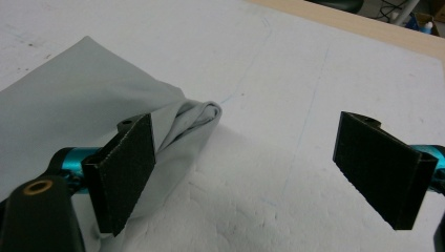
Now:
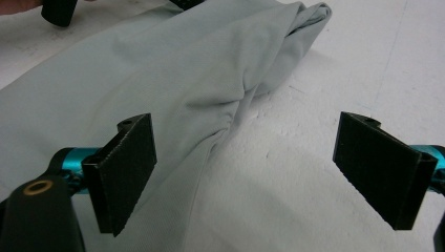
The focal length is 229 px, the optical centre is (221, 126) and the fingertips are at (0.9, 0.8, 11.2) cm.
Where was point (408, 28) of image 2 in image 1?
[327, 85]
